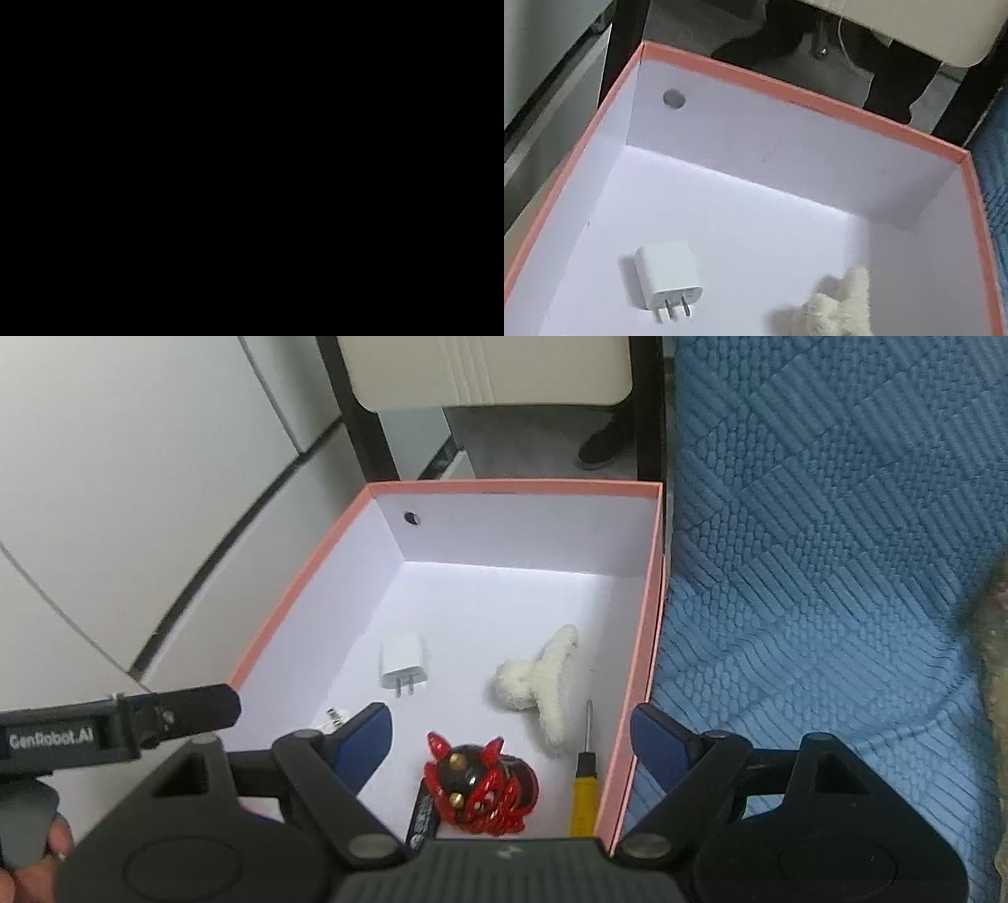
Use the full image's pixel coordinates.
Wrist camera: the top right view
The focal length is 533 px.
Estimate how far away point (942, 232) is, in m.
0.477
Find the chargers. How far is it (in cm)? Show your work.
Location: (667, 278)
Opposite edges: (660, 243), (678, 319)
Size in pixels = sqrt((678 - 660)^2 + (319 - 243)^2) = 78 px
Actual size: about 6.2 cm
Depth = focal length * actual size / size in pixels = 533 * 6.2 / 78 = 42.4 cm
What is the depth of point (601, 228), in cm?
45.5
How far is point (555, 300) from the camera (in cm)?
39.7
